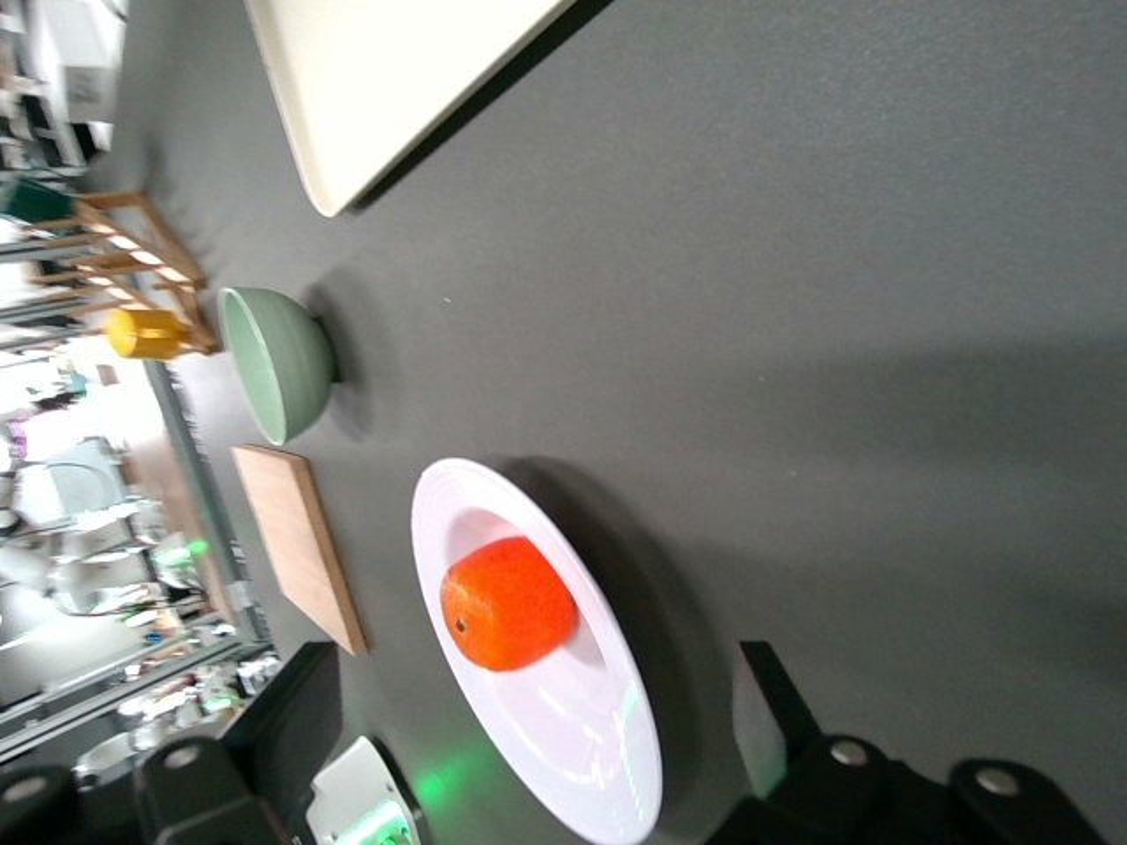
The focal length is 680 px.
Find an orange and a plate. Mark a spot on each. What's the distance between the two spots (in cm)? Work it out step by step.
Orange: at (511, 611), depth ≈ 33.1 cm
Plate: at (569, 717), depth ≈ 38.6 cm
Difference across the image ≈ 8.1 cm
Depth difference = 38.6 - 33.1 = 5.5 cm
Distance = √(difference across the image² + depth difference²) = √(8.1² + 5.5²) = 9.8 cm
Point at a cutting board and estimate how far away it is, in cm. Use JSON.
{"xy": [275, 476], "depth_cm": 82.3}
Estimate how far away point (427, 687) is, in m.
0.652
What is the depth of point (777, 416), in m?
0.228
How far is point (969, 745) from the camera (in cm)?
20.8
